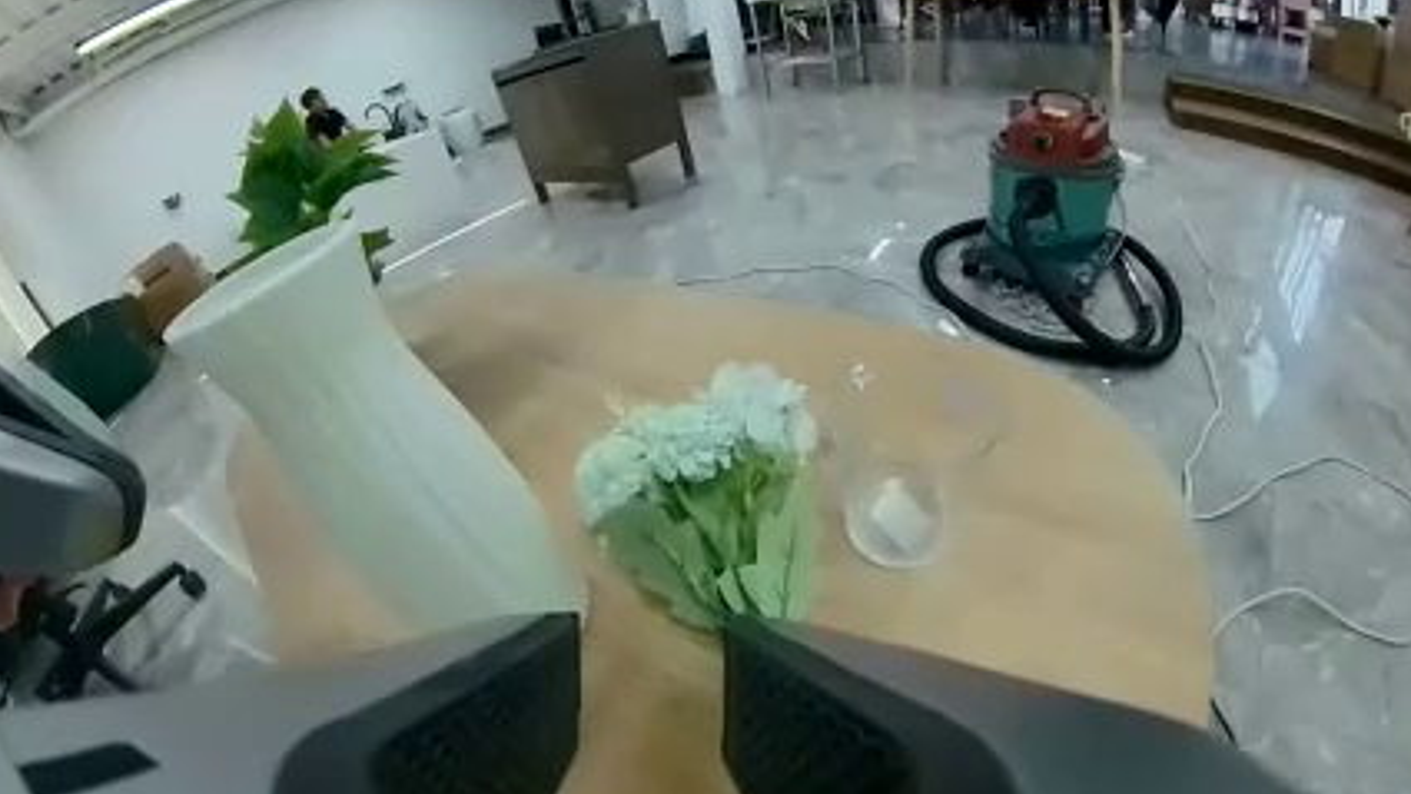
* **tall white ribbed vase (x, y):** <386, 423>
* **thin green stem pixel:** <712, 473>
